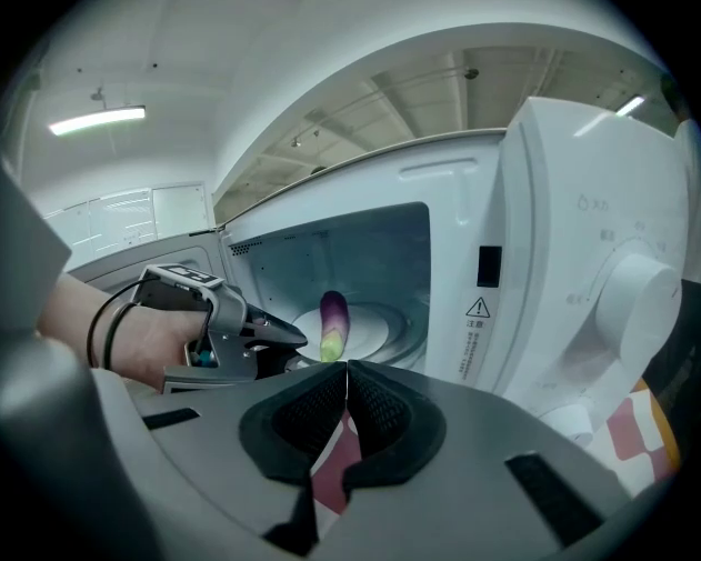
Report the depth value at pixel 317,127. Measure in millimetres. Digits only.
2619
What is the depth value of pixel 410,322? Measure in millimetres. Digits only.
273
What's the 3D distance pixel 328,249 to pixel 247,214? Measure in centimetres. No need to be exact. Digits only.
27
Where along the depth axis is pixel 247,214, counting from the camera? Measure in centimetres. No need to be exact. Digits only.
17
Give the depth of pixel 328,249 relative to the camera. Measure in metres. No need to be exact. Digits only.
0.44
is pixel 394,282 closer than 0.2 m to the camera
No.
